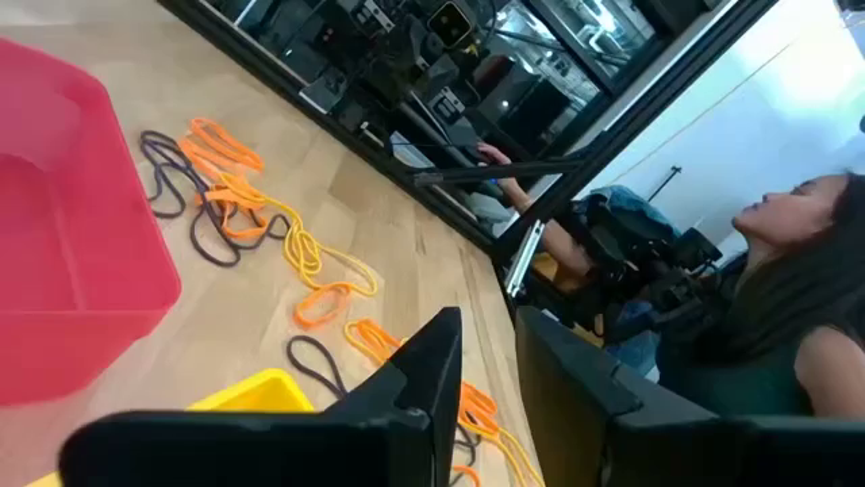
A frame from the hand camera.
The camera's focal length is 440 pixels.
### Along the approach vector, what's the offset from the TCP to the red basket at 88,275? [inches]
4.5 inches.

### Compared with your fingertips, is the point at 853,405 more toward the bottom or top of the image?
Bottom.

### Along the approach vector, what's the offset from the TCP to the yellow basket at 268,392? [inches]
2.7 inches.

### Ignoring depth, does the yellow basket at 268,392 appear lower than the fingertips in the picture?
Yes.

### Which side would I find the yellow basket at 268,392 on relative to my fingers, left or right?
Left.

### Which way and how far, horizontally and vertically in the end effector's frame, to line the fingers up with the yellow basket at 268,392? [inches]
Left by 3.4 inches and down by 2.9 inches.

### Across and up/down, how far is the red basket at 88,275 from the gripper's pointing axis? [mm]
Left by 196 millimeters and down by 37 millimeters.

